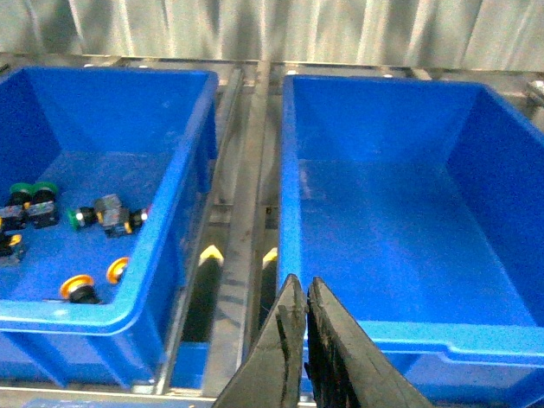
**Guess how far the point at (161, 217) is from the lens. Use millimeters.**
From the viewpoint of this photo, the point at (161, 217) is 334 mm away.

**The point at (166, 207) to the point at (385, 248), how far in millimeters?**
In the real scene, the point at (166, 207) and the point at (385, 248) are separated by 353 mm, point to point.

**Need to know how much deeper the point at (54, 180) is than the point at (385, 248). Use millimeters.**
Measured from the camera, the point at (54, 180) sits behind the point at (385, 248) by 91 mm.

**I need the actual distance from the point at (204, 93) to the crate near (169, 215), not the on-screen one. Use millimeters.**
A string stretched from the point at (204, 93) to the crate near (169, 215) would measure 284 mm.

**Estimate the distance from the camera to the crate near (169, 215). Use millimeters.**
The distance from the camera to the crate near (169, 215) is 345 mm.

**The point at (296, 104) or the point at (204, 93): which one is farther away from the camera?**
For the point at (296, 104) versus the point at (204, 93), the deeper object is the point at (296, 104).

